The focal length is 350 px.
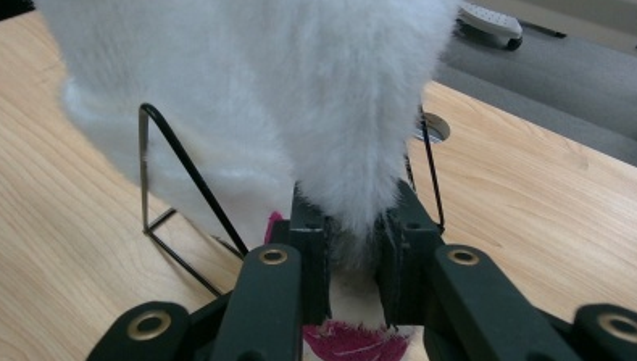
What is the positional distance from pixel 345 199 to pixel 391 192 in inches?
0.44

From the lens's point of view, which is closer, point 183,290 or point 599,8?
point 183,290

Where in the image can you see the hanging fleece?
(300,91)

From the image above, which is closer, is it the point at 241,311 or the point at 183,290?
the point at 241,311

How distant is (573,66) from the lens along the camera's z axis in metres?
1.559

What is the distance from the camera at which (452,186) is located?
33.1 cm

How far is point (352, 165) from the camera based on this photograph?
0.264ft

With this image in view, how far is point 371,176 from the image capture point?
81 mm

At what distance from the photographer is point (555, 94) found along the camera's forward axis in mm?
1427

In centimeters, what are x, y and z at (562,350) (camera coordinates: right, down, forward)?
(3.3, 2.3, 4.7)

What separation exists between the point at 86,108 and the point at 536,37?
6.778 feet

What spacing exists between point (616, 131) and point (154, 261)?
1628 mm

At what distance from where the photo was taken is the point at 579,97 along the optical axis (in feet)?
4.653

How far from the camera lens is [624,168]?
14.09 inches

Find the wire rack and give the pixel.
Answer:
(187, 163)

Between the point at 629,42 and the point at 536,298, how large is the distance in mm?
1184

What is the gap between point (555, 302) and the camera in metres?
0.265

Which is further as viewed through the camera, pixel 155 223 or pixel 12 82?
pixel 12 82

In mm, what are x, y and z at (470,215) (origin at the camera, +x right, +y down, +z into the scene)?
(135, 31, 311)
